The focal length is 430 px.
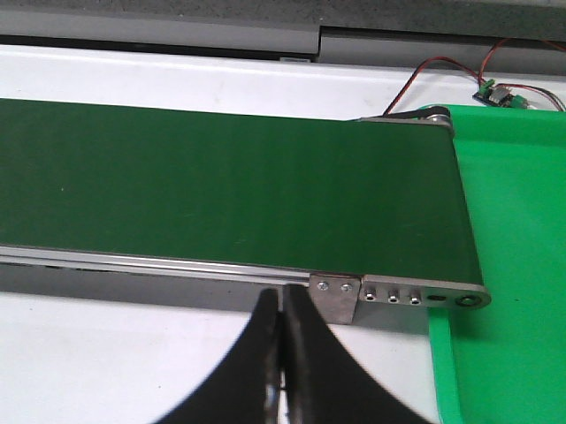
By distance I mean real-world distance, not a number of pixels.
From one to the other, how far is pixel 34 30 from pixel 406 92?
1.531ft

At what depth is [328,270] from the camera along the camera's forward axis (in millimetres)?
282

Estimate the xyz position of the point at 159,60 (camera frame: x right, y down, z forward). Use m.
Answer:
(-0.150, -0.177, 0.547)

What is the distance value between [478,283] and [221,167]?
0.650 ft

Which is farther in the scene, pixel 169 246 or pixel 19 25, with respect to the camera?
pixel 19 25

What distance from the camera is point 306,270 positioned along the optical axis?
28.3 centimetres

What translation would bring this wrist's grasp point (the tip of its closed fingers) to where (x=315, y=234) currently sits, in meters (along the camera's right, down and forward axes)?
(0.021, -0.009, 0.184)

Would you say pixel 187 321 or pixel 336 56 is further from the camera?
pixel 336 56

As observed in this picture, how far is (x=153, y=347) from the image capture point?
0.319 metres

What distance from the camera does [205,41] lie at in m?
0.549

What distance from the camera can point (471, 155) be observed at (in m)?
0.440

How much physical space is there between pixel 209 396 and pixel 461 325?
11.98 inches

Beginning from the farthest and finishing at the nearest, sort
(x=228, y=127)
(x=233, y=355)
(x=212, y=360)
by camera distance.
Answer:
1. (x=228, y=127)
2. (x=212, y=360)
3. (x=233, y=355)

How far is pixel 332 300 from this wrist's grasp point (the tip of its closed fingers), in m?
0.190

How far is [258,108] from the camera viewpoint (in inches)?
19.34

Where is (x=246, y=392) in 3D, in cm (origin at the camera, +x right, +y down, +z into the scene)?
(-0.5, 3.0, 6.8)

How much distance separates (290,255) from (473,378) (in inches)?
6.04

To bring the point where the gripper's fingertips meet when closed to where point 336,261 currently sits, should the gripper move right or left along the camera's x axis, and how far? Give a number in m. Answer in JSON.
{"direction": "right", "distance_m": 0.034}

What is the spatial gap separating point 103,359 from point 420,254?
234 millimetres

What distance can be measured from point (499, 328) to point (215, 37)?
44.1 cm

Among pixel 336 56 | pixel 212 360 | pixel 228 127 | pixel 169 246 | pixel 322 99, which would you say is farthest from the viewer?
pixel 336 56

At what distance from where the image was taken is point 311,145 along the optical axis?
13.99 inches

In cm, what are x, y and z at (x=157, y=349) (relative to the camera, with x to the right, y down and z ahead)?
(-8.9, 10.7, 31.8)

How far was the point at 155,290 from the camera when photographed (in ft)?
1.125

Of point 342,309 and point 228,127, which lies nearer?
point 342,309

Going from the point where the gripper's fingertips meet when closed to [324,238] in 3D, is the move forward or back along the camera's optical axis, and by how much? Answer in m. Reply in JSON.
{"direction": "forward", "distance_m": 0.182}

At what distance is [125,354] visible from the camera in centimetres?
31.5
